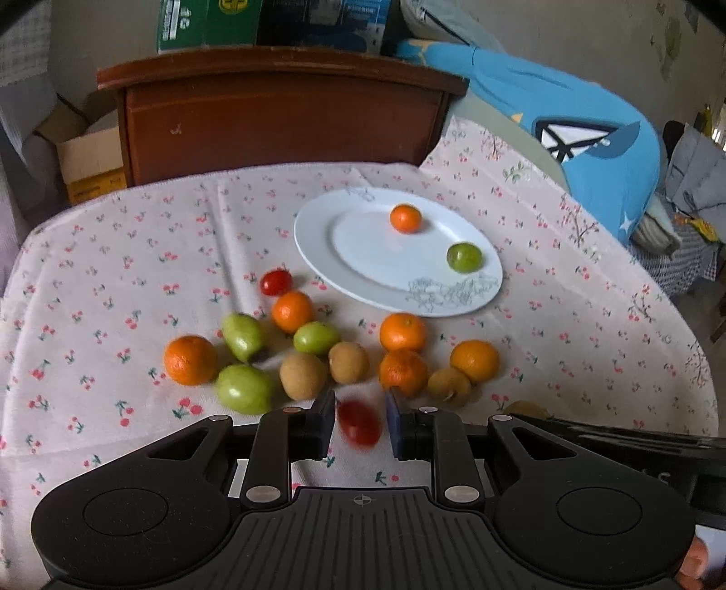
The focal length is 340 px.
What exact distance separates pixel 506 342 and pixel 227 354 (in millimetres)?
212

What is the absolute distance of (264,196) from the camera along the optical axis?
0.355m

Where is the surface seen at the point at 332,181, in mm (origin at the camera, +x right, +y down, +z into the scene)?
(-40, -169, 409)

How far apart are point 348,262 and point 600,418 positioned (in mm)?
252

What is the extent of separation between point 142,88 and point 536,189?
0.478m

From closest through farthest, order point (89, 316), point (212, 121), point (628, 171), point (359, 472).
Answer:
point (359, 472) < point (89, 316) < point (628, 171) < point (212, 121)

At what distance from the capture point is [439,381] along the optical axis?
0.196 m

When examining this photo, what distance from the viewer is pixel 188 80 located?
27.3cm

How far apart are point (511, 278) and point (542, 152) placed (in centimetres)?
16.8

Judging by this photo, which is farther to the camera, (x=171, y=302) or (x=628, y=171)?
(x=628, y=171)

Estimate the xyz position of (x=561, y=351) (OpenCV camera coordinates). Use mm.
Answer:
(175, 33, 264)

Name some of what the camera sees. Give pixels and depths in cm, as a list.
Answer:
- floral cloth (135, 272): 24.2 cm
- green fruit (463, 257): 29.6 cm
- brown wooden cabinet (282, 117): 36.2 cm
- blue cushion (590, 136): 27.3 cm
- white plate (363, 267): 28.9 cm
- blurred red cherry tomato (359, 421): 18.7 cm

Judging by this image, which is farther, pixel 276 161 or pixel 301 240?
pixel 276 161

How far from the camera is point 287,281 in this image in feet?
0.832

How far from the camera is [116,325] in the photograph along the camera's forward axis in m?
0.202

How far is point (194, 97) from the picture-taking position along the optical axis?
0.292 meters

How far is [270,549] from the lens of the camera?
4.5 centimetres

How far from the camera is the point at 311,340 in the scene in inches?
8.20
